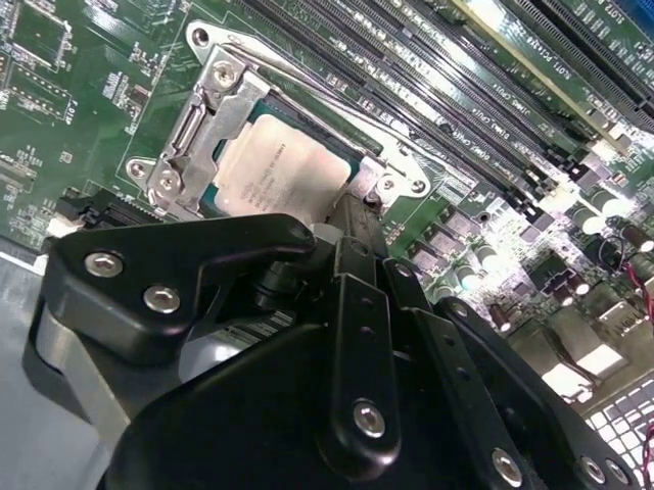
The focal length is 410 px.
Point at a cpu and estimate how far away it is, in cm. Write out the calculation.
Pixel: (286, 168)
Opposite edges: (225, 150), (328, 211)
Size in the image = sqrt((328 - 225)^2 + (211 - 150)^2) = 120 px
Physical size: about 4.4 cm
Depth = focal length * physical size / size in the image = 410 * 4.4 / 120 = 15.0 cm
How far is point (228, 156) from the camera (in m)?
0.148
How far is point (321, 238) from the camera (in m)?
0.126
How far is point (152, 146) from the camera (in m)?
0.154
